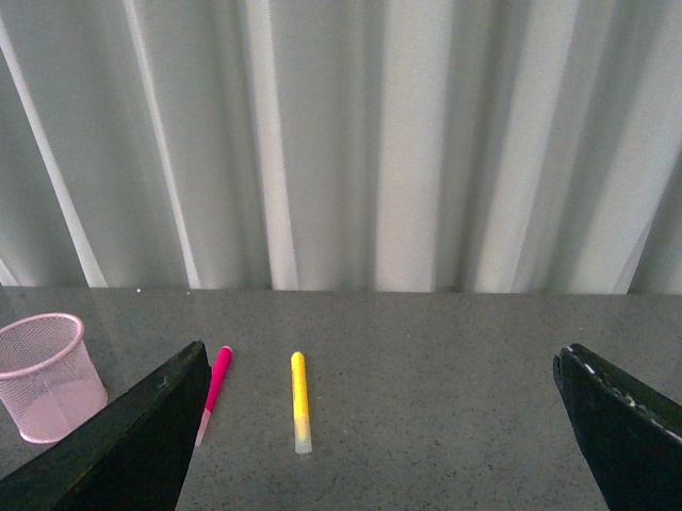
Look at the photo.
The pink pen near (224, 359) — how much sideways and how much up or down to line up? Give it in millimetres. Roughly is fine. left 148 and down 284
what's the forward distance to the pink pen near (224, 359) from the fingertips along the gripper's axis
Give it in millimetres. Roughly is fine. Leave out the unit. 301
